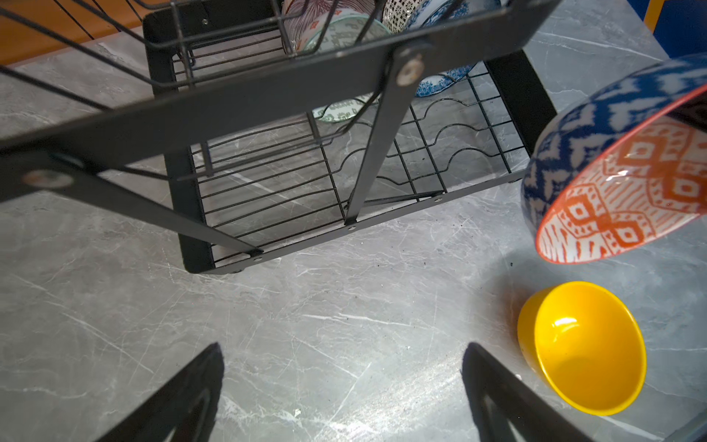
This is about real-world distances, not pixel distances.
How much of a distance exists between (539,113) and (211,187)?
0.397 metres

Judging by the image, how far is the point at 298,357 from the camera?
0.893 feet

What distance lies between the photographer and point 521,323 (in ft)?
0.865

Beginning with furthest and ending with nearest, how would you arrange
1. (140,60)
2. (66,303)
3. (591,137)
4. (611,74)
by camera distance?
(611,74) > (140,60) > (66,303) > (591,137)

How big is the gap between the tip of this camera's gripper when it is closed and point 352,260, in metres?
0.203

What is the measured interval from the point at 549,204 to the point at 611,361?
24.7 centimetres

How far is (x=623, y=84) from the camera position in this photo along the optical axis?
0.119 metres

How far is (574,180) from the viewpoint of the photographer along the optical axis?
4.87 inches

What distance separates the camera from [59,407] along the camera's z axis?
0.822 feet

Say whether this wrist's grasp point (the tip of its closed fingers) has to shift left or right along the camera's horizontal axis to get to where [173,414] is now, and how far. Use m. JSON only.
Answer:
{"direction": "left", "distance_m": 0.044}

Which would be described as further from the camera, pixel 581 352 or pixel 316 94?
pixel 581 352

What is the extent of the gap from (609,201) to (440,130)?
0.201 m

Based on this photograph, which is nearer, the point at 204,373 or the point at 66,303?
the point at 204,373

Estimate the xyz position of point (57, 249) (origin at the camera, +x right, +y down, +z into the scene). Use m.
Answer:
(-0.328, 0.035, 0.281)

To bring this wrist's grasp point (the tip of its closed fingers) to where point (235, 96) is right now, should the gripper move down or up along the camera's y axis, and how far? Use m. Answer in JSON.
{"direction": "up", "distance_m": 0.079}

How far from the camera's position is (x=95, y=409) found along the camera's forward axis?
252 millimetres

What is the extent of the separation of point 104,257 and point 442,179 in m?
0.410

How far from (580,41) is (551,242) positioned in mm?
421

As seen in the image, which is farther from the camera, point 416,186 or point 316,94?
point 416,186

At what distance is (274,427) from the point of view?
257mm

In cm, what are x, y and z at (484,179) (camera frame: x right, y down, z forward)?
(18.4, -4.5, 32.8)

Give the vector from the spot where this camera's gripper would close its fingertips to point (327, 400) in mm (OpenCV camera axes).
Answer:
(-18, 134, 171)

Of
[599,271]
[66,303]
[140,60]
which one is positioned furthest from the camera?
[140,60]

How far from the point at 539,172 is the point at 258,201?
0.892 ft

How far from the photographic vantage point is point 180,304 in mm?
277

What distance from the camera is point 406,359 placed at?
0.277 meters

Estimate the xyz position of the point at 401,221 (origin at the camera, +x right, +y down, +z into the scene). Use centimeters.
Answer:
(7.0, 0.6, 31.1)
